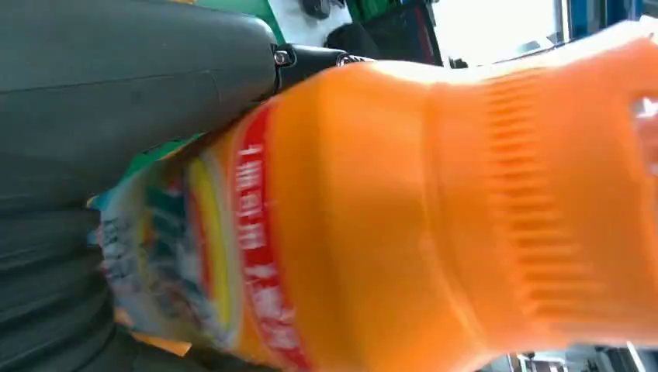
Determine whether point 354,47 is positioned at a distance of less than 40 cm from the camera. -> No.
